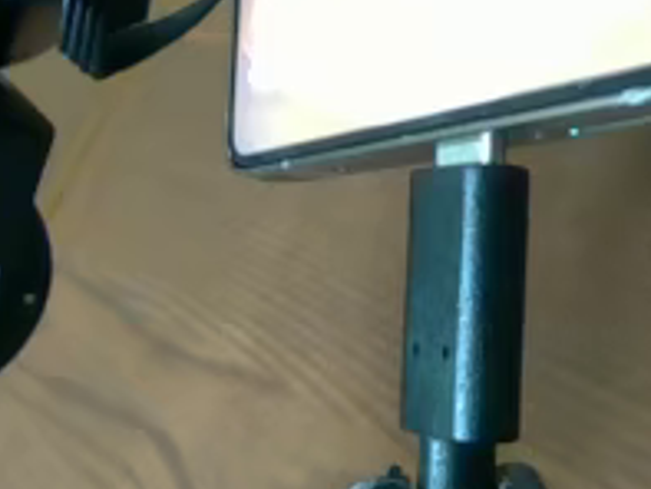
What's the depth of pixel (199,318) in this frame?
56.8 cm
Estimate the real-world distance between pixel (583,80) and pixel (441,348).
2.7 cm
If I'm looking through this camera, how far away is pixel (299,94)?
10.6 cm
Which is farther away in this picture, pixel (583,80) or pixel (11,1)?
pixel (11,1)
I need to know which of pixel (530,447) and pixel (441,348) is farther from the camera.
pixel (530,447)
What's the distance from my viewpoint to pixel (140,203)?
70.4 cm
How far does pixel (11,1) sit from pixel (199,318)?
37.4 cm
